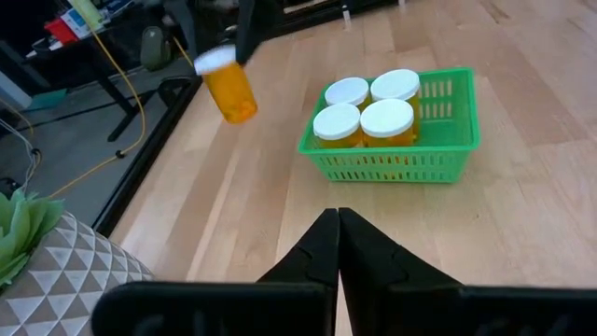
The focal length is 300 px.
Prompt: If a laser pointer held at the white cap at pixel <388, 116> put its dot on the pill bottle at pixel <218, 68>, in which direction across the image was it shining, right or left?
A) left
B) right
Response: A

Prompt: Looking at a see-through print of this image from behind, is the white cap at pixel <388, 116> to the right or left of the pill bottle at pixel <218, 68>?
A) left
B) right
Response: A

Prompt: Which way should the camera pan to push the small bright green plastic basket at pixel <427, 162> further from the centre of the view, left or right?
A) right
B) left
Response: B

